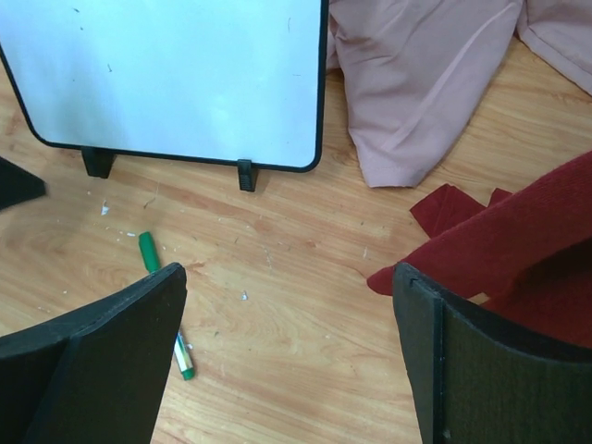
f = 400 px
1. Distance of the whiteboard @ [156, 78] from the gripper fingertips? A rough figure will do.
Right now, the whiteboard @ [156, 78] is 11in from the gripper tips.
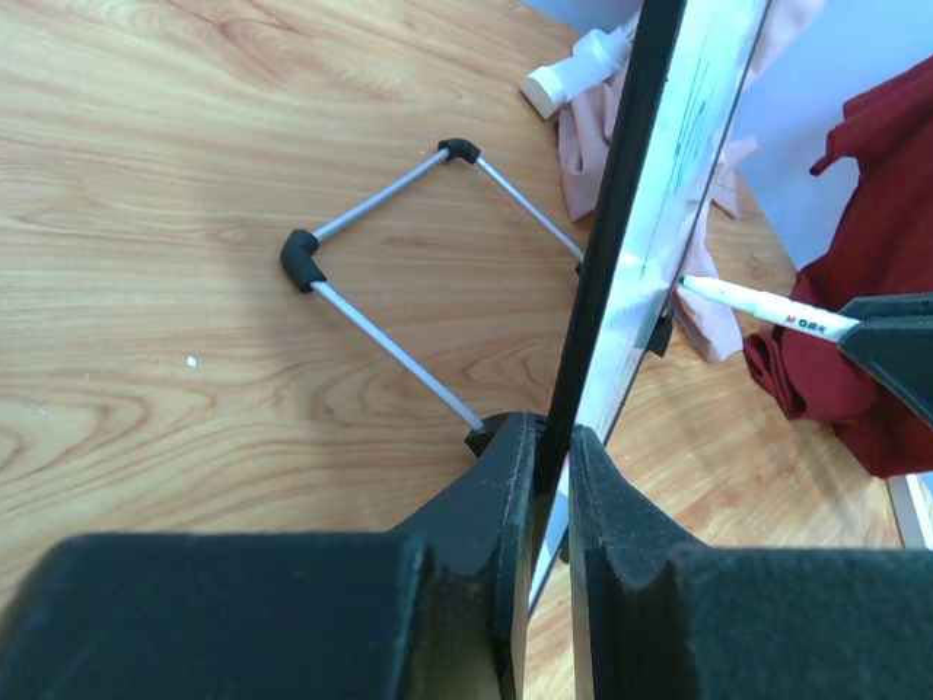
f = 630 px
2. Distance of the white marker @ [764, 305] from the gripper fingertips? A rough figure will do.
Right now, the white marker @ [764, 305] is 5in from the gripper tips.
